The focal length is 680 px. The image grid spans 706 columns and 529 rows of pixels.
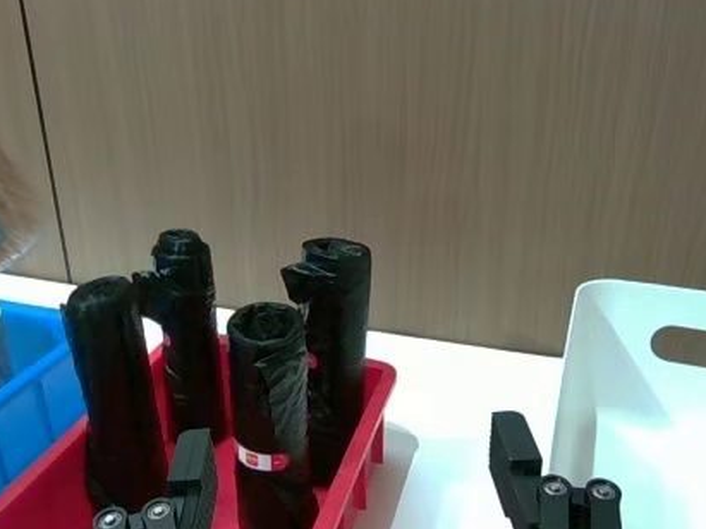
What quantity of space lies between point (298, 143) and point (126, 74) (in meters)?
0.185

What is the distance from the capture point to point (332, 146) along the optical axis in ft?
1.998

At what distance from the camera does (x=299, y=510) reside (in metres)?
0.374

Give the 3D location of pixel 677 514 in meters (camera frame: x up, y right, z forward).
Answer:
(-0.164, 0.213, 0.456)

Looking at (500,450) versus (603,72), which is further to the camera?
(603,72)

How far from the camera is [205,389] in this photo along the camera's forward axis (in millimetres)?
484

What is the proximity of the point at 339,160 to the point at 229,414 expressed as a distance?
24.4 centimetres

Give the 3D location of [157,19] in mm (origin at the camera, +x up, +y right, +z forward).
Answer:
(226, -181, 608)

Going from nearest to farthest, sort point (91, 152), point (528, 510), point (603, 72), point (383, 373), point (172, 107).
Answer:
point (528, 510) → point (383, 373) → point (603, 72) → point (172, 107) → point (91, 152)

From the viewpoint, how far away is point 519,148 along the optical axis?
1.848ft

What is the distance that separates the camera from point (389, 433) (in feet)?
1.743

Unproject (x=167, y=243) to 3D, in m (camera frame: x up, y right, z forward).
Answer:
(0.015, -0.125, 0.453)

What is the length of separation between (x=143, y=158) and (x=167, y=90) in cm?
7.9

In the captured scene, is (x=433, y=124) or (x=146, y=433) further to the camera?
(x=433, y=124)

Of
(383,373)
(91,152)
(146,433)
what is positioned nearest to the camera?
(146,433)

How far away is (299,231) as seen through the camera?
65.3 centimetres

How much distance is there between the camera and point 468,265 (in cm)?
61.9

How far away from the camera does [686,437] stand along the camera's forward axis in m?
0.516

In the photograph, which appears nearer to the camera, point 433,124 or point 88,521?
point 88,521

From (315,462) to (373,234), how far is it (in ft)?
0.789

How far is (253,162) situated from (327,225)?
0.304 feet

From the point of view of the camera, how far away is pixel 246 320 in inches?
14.06

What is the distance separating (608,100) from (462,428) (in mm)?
281
